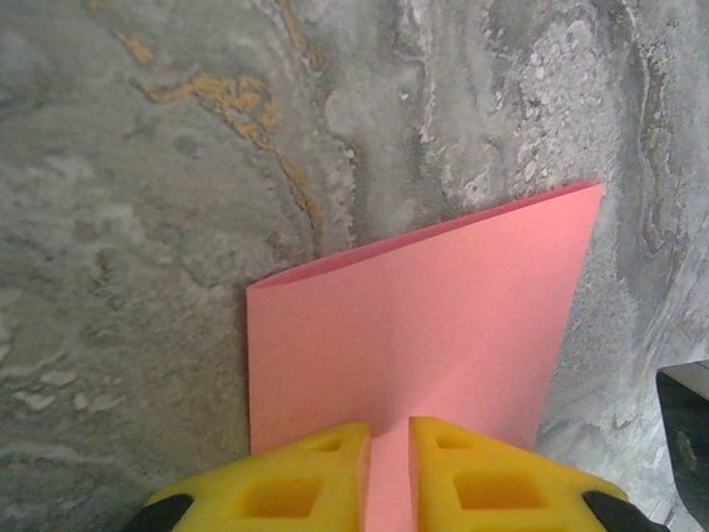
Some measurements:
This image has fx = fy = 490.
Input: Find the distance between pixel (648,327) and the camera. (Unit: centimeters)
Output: about 20.4 cm
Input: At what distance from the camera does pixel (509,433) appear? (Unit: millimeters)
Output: about 139 mm
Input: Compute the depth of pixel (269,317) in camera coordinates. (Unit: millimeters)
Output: about 68 mm
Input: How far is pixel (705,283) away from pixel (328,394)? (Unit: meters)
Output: about 0.257 m
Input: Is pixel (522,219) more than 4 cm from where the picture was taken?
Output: yes
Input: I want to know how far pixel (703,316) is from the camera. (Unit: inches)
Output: about 10.9 in
